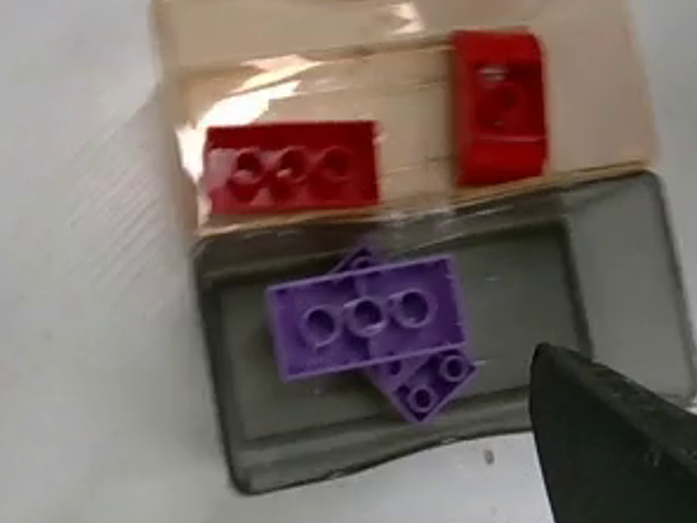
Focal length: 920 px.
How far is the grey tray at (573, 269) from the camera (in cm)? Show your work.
Physical span ≈ 8.6 cm
Edge pixels: (424, 217), (467, 437)
Span in pixels = sqrt((467 - 424)^2 + (437 - 217)^2) = 224 px
Depth = focal length * physical span / span in pixels = 920 * 8.6 / 224 = 35.3 cm
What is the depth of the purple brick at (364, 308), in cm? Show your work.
Physical span ≈ 3.1 cm
Edge pixels: (357, 271), (375, 363)
Span in pixels = sqrt((375 - 357)^2 + (363 - 271)^2) = 94 px
Depth = focal length * physical span / span in pixels = 920 * 3.1 / 94 = 30.3 cm
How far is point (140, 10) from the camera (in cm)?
35.2
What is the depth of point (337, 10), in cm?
36.3
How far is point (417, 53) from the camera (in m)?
0.364
